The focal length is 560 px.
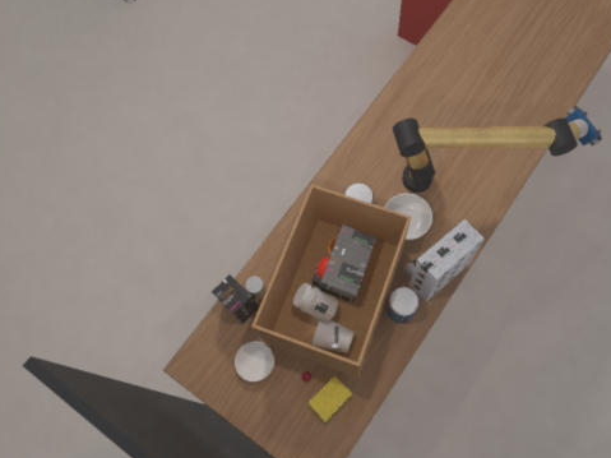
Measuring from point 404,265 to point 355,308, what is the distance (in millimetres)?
176

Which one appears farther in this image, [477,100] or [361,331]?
[477,100]

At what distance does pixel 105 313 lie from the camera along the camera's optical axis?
2496 millimetres

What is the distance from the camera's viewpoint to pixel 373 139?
168.8 cm

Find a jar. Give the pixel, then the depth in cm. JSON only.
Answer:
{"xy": [315, 302], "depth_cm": 136.8}

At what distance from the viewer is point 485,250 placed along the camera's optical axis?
2457 millimetres

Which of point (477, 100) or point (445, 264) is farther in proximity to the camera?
point (477, 100)

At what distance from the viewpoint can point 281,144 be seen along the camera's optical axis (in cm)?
273.0

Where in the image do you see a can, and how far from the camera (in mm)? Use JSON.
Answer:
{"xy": [402, 305], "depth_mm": 1389}

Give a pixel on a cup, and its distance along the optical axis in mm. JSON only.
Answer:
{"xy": [328, 336], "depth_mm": 1409}

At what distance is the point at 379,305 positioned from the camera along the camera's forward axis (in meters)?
1.283

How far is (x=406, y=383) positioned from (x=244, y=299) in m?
1.136

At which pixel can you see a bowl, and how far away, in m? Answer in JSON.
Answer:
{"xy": [416, 211], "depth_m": 1.587}

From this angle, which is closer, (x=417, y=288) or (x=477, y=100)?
(x=417, y=288)

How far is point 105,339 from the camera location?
2.453 meters

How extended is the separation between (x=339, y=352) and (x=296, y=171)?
53.16 inches

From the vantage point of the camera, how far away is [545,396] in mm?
2219

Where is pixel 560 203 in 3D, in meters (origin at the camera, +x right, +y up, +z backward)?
(1.156, 0.116, -2.508)

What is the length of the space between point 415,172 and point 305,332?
519 mm

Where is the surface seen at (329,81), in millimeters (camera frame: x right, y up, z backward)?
(122, 742, -2840)

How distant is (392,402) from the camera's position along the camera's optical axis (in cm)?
226.1
